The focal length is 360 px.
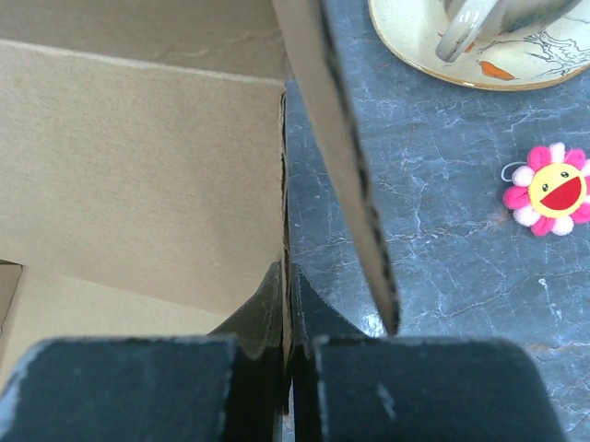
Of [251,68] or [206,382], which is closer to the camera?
[206,382]

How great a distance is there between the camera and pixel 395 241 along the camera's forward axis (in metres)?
0.286

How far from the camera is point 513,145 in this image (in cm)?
28.4

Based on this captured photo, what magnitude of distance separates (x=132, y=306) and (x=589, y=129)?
0.390 m

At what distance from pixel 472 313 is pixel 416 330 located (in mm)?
44

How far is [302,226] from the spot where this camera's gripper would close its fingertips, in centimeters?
14.8

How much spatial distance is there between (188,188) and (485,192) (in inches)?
9.43

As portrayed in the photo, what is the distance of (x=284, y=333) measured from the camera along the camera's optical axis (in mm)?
81

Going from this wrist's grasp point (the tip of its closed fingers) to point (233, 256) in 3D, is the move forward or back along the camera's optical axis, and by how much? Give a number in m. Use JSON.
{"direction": "forward", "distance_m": 0.032}

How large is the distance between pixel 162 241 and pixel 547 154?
26.7cm

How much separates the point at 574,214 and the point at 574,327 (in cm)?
8.4

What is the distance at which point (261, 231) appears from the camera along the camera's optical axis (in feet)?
0.507

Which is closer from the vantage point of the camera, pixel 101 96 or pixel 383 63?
pixel 101 96

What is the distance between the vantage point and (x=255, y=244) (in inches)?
6.49

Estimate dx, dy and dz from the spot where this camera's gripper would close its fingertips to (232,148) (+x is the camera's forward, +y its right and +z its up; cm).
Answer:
(-3.3, -1.8, 4.4)

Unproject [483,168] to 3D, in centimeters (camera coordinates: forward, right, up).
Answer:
(28.5, 15.1, 4.2)

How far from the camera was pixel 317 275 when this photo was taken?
0.949ft

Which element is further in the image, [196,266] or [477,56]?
[477,56]

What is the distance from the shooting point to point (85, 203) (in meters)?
0.168

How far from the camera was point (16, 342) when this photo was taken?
0.976 feet

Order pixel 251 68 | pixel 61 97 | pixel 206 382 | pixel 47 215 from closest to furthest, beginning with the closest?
pixel 206 382 < pixel 251 68 < pixel 61 97 < pixel 47 215

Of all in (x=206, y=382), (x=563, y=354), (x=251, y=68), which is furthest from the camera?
(x=563, y=354)

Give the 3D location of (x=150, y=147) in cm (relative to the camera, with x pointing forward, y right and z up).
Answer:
(12.4, -4.9, 2.6)

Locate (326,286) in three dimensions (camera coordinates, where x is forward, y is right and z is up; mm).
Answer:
(287, 27, -52)

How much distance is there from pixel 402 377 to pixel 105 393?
0.026m

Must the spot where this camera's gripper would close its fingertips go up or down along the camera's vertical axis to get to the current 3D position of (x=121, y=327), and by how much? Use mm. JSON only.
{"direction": "down", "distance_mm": 65}

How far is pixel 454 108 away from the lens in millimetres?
293
